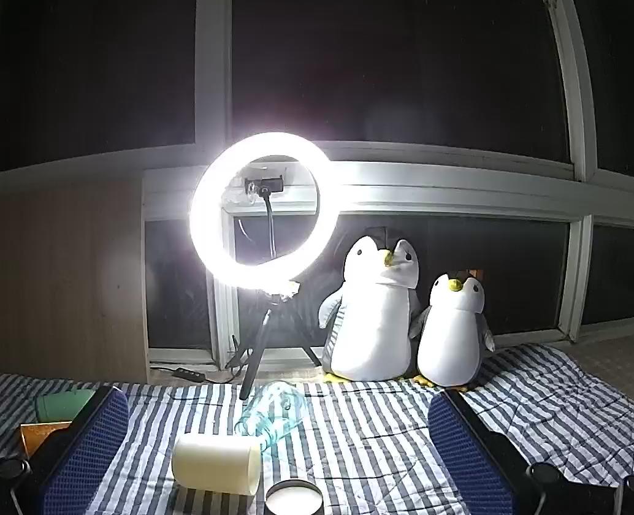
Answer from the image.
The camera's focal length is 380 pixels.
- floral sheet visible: No.
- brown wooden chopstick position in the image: Not visible.
- the point at 181,457 depth (from camera): 38 cm.
- larger camera distance the point at 547,132 or the point at 455,408: The point at 547,132.
- the cream cylinder distance to camera: 38 cm.
